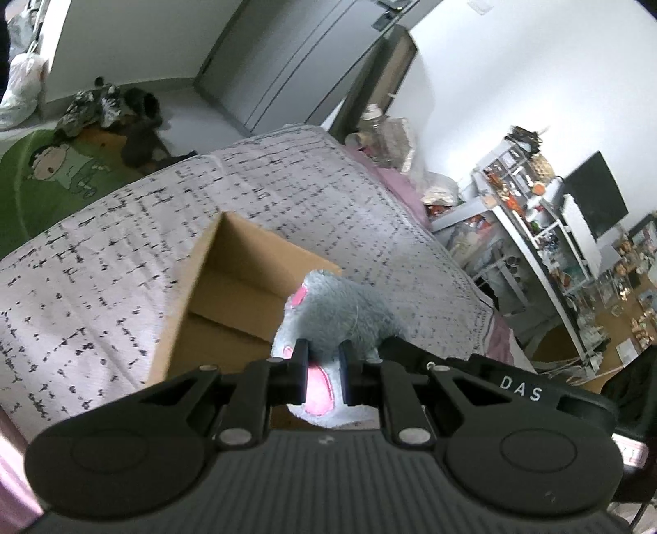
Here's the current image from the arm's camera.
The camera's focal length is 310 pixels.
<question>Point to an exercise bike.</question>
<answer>This photo doesn't show any exercise bike.</answer>
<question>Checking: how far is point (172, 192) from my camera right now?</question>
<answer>14.4 inches.</answer>
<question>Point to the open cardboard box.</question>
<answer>(230, 283)</answer>
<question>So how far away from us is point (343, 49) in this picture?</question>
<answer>42.3 inches.</answer>
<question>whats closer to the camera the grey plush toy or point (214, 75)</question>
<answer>The grey plush toy.</answer>
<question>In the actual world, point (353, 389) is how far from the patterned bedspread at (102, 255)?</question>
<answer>12.0 inches.</answer>
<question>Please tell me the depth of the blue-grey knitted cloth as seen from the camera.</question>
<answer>I can't find the blue-grey knitted cloth in this picture.</answer>
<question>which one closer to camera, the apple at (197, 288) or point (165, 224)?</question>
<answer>I can't spot any apple.</answer>
